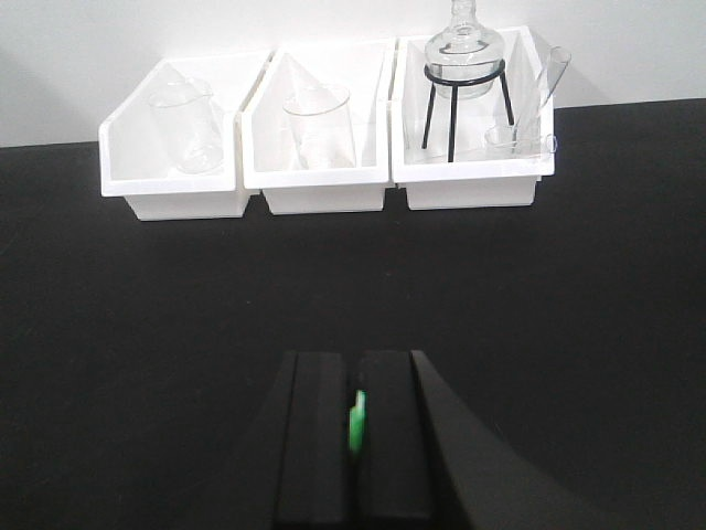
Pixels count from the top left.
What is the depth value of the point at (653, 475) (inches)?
In camera coordinates, the point at (653, 475) has a depth of 13.6 in.
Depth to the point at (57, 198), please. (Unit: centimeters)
The point at (57, 198) sits 71.0 cm from the camera.
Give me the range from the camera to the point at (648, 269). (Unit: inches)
The estimated depth of the point at (648, 269) from the camera is 19.0 in.
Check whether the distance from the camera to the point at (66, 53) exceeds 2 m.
No
